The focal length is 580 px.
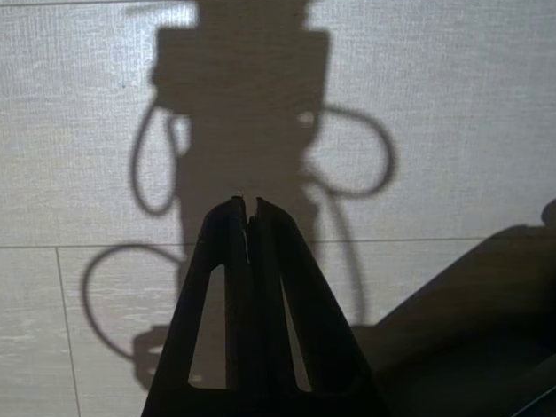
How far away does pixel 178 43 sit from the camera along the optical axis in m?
0.439

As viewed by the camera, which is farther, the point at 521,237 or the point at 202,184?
the point at 521,237

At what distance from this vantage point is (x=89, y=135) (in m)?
0.453

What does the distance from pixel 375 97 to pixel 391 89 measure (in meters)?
0.013

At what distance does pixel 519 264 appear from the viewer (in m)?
0.535

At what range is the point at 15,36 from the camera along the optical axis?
16.59 inches

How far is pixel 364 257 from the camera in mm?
517

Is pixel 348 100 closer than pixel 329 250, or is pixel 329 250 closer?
pixel 348 100

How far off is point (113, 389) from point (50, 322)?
0.093 meters

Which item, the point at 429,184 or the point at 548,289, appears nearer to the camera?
the point at 429,184

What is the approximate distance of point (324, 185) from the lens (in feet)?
1.607

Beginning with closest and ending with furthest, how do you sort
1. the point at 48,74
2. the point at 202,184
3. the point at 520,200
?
the point at 48,74
the point at 202,184
the point at 520,200

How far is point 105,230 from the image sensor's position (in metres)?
0.480

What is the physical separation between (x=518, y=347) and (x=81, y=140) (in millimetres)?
395

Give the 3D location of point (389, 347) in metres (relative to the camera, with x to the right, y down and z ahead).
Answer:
(0.102, 0.131, 0.549)

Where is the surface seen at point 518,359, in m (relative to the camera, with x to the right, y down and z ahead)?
(0.186, 0.120, 0.471)

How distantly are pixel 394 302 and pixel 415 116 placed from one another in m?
0.167

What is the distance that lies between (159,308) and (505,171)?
0.317m

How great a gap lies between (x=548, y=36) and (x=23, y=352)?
518mm

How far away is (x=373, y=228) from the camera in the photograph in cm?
50.8

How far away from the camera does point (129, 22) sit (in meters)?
0.429

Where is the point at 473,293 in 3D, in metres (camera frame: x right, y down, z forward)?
(0.173, 0.077, 0.540)

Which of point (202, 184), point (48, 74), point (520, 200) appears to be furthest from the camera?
point (520, 200)
